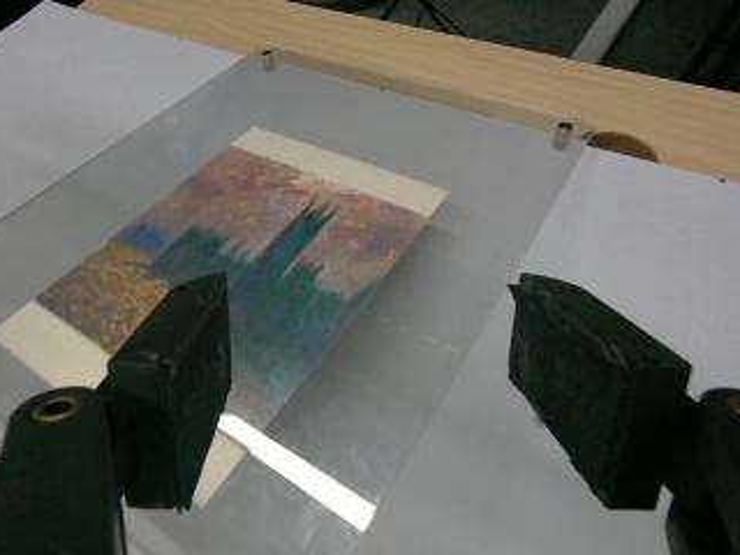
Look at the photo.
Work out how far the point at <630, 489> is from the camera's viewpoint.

7.5 cm

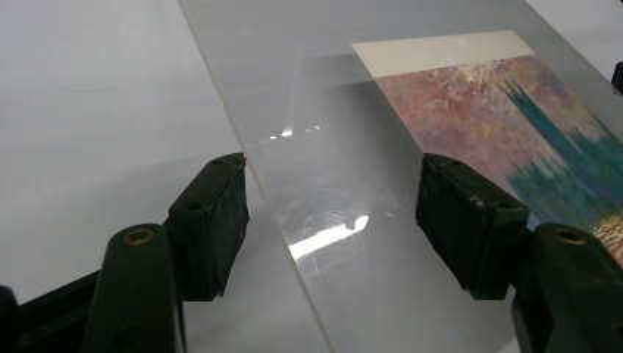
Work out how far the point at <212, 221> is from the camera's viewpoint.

7.0 cm

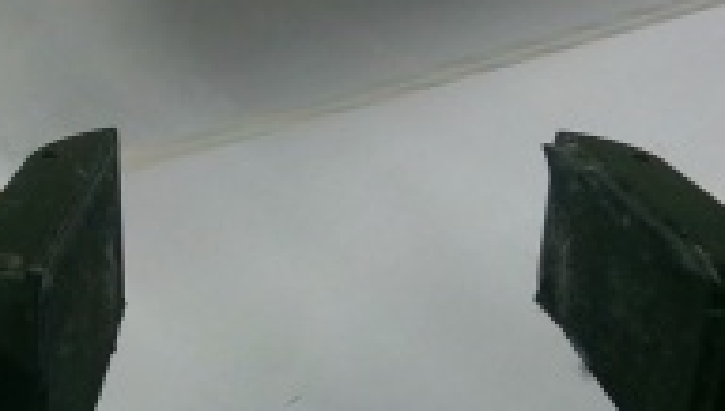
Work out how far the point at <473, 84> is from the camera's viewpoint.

21.1 cm

